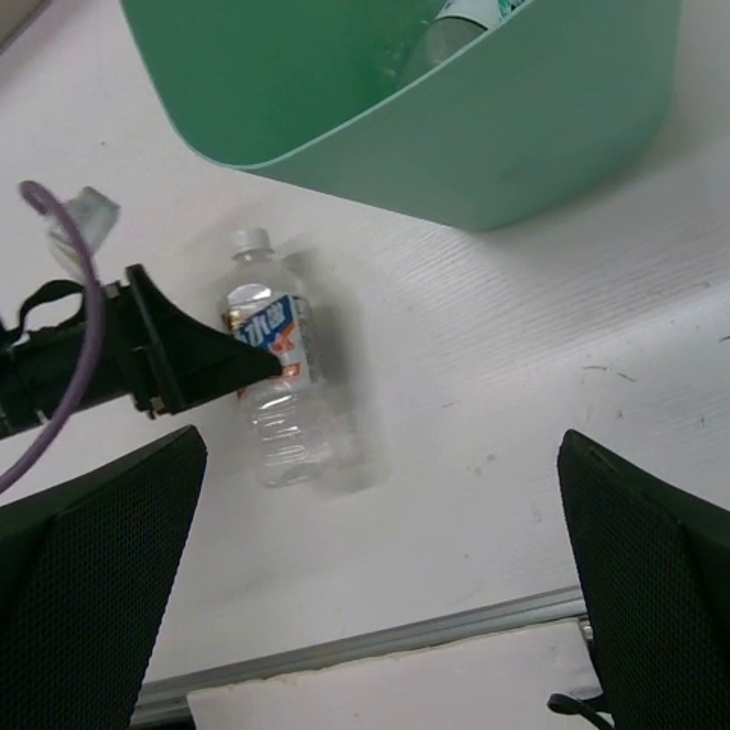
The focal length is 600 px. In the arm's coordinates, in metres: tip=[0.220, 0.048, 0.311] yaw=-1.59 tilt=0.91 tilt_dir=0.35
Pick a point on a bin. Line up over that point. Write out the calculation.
Bin: at (274, 90)
Spot straight below the gripper: (578, 376)
Gap right in the picture ≈ -0.135 m
Gap up in the picture ≈ 0.158 m
Picture right, in the arm's axes = (cos(yaw), sin(yaw)) = (cos(-1.59), sin(-1.59)) = (-0.019, -1.000)
Picture up, in the arm's axes = (-sin(yaw), cos(yaw)) = (1.000, -0.019)
Move = gap right × picture right + gap up × picture up = -0.135 × (-0.019, -1.000) + 0.158 × (1.000, -0.019) = (0.161, 0.132) m
Goal = tip + move = (0.220, 0.048) + (0.161, 0.132) = (0.381, 0.180) m
Length of the move = √(0.161² + 0.132²) = 0.208 m
Lined up already (within 0.02 m)? 0.208 ≥ 0.02, so no
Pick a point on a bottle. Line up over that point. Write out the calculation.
Bottle: at (263, 311)
Spot straight below the gripper: (578, 376)
Gap right in the picture ≈ -0.224 m
Gap up in the picture ≈ 0.046 m
Picture right, in the arm's axes = (cos(yaw), sin(yaw)) = (cos(-1.59), sin(-1.59)) = (-0.019, -1.000)
Picture up, in the arm's axes = (-sin(yaw), cos(yaw)) = (1.000, -0.019)
Move = gap right × picture right + gap up × picture up = -0.224 × (-0.019, -1.000) + 0.046 × (1.000, -0.019) = (0.050, 0.223) m
Goal = tip + move = (0.220, 0.048) + (0.050, 0.223) = (0.270, 0.271) m
Length of the move = √(0.050² + 0.223²) = 0.229 m
Lined up already (within 0.02 m)? 0.229 ≥ 0.02, so no
